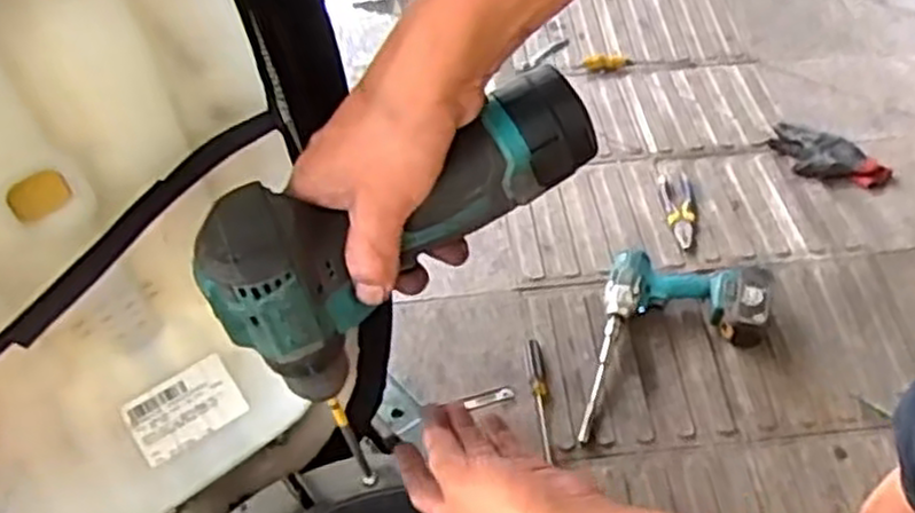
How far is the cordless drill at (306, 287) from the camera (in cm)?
42.8
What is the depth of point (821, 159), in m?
1.557
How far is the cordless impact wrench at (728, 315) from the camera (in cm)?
131.1
